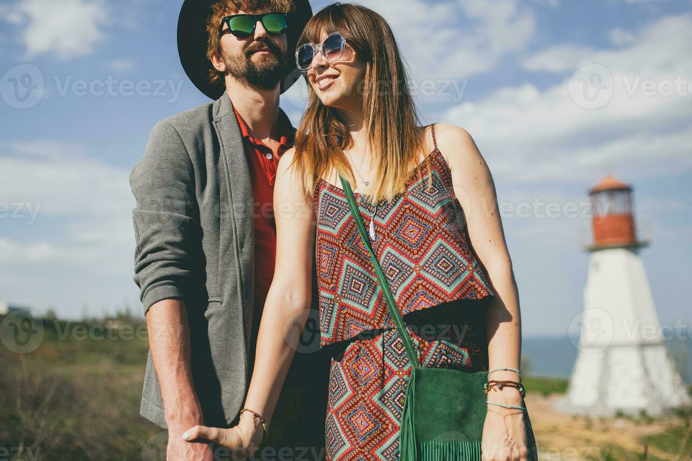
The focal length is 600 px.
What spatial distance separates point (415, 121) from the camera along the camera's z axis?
2.22m

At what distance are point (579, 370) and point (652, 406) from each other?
1668 centimetres

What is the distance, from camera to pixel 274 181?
2530mm

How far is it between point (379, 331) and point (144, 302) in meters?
0.81

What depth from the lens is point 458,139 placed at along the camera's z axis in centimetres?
208

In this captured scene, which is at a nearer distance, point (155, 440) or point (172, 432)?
point (172, 432)

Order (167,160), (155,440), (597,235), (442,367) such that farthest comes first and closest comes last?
(597,235) > (155,440) > (167,160) > (442,367)

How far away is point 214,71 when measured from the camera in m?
2.90

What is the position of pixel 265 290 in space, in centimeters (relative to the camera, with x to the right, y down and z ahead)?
(-31, 23, 235)

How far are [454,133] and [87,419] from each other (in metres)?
6.23

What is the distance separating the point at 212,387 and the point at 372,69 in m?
1.29

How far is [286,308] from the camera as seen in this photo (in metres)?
2.14

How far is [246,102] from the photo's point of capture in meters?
2.60

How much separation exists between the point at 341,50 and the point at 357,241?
0.71 m

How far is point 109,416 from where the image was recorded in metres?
7.61

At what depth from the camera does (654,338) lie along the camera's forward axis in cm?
2334

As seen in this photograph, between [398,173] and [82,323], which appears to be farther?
[82,323]

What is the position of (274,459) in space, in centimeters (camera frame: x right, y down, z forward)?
(-29, 92, 243)

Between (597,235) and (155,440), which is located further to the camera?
(597,235)

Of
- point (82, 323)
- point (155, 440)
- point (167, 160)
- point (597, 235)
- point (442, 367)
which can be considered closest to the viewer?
point (442, 367)

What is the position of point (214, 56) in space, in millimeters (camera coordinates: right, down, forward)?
(-604, -803, 2772)

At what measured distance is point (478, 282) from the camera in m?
1.89

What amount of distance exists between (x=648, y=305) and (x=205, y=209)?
27.9m
